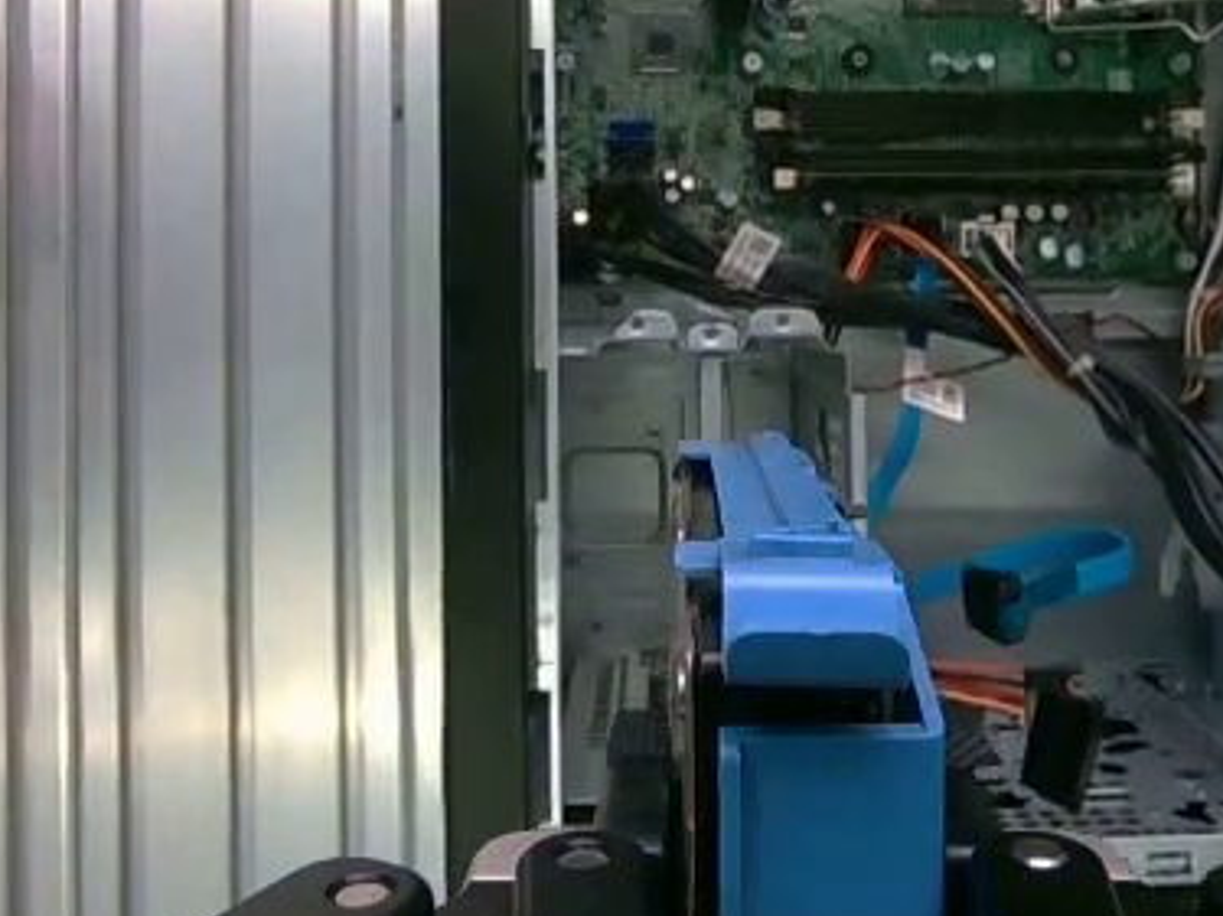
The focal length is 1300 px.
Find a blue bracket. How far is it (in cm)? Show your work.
Position in the image: (830, 797)
Edges: (719, 739), (940, 718)
Apparent size = √((940 − 719)² + (739 − 718)²) = 222 px
Real size ≈ 2.0 cm
Depth = focal length × real size / apparent size = 1300 × 2.0 / 222 = 11.7 cm
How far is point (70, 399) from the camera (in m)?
0.472
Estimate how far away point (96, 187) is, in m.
0.475
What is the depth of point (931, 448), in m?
0.481
